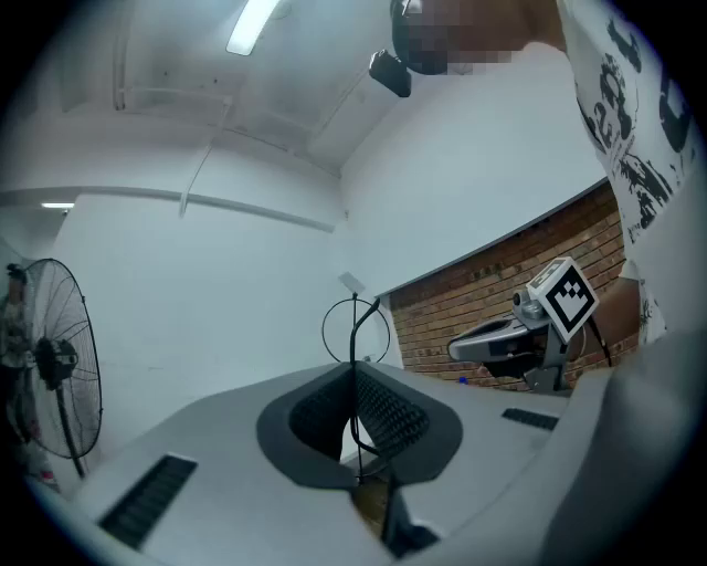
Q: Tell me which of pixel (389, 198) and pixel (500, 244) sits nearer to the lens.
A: Pixel (500, 244)
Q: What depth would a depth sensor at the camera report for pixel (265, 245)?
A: 44.7 inches
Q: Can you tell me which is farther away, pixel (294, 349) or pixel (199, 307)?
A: Pixel (294, 349)
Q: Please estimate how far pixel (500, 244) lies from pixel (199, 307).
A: 74.7 inches
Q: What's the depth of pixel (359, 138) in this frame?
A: 63.0 inches
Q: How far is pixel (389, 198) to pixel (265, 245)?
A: 43.3 inches
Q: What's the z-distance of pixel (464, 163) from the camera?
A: 35.6 inches
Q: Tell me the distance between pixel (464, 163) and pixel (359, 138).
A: 50.8 inches
